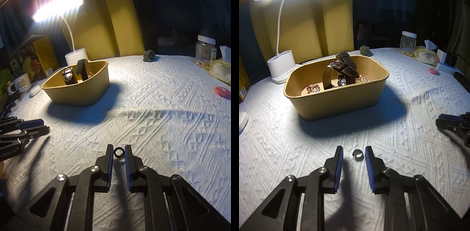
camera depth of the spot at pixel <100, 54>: 43.5 centimeters
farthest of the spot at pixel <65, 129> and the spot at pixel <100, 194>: The spot at pixel <65, 129>
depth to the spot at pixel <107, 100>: 21.2 centimeters
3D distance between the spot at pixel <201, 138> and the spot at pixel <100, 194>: 14.7 centimeters
